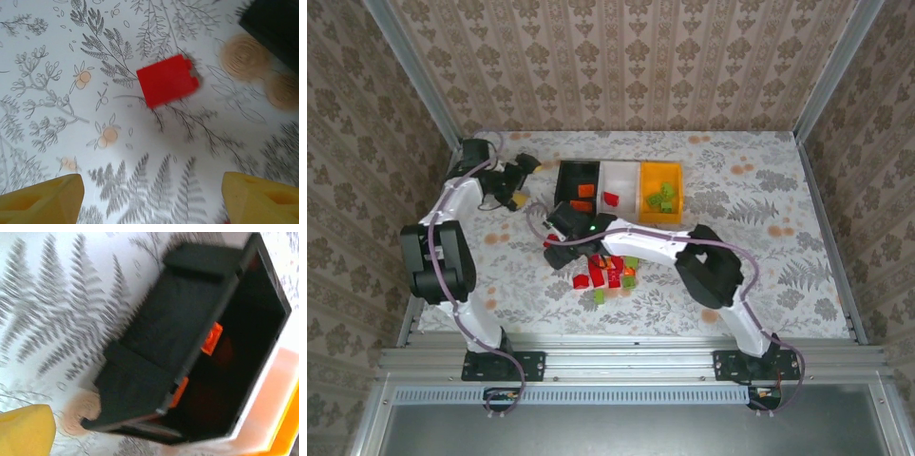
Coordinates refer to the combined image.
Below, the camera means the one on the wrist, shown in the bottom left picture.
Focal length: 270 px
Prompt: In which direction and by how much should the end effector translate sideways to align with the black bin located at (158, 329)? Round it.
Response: left 2 centimeters

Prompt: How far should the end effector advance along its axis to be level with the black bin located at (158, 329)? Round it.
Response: 11 centimeters

